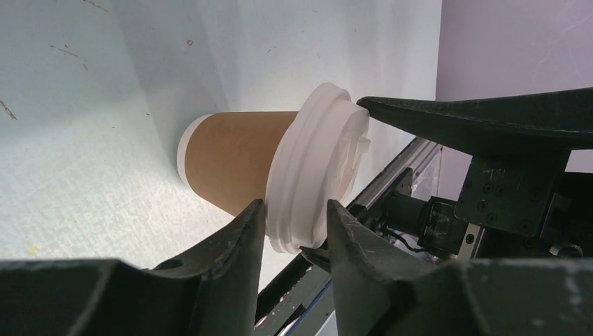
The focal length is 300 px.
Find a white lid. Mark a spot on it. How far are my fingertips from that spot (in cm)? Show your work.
Where the fingertips would meet: at (294, 205), depth ~ 14.9 cm
White lid: at (324, 143), depth ~ 13.0 cm
Forward = object depth - fingertip depth = 13.0 - 14.9 = -1.9 cm
Right of the fingertips ~ 1.3 cm
Down from the fingertips ~ -2.9 cm
Distance = sqrt(forward**2 + right**2 + down**2) = sqrt((-1.9)**2 + 1.3**2 + (-2.9)**2) = 3.7 cm
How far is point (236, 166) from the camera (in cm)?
16.1
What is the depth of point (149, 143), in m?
0.195
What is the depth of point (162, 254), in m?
0.220
